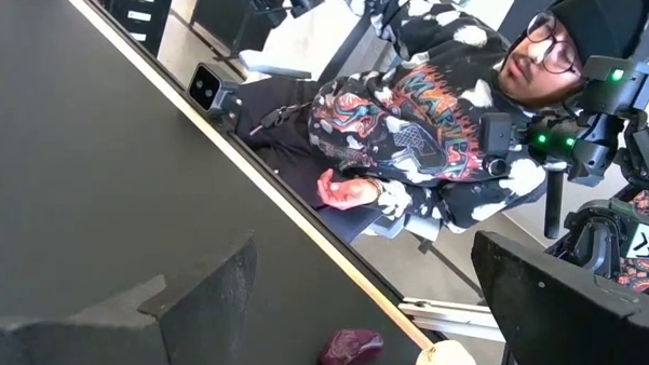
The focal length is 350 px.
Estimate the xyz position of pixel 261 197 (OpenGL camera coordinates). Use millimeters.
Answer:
(-63, -15, -358)

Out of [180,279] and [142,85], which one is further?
[142,85]

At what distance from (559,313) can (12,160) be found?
32.2 cm

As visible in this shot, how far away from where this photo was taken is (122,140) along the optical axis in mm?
315

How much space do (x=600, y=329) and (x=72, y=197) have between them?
295mm

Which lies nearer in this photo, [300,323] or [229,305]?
[229,305]

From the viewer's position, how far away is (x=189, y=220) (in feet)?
0.940

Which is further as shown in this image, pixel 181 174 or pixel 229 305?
pixel 181 174

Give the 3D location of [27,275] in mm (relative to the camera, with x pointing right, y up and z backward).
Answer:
(-165, -52, -197)

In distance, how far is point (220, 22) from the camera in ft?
9.307

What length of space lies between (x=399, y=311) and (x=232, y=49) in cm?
288.9

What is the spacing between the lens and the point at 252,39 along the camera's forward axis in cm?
264.1

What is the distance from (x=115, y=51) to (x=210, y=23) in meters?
2.804

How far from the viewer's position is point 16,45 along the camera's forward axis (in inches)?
13.36

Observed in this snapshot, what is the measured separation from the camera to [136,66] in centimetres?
41.9

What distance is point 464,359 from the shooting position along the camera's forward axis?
0.850 feet

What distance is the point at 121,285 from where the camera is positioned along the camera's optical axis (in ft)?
0.723
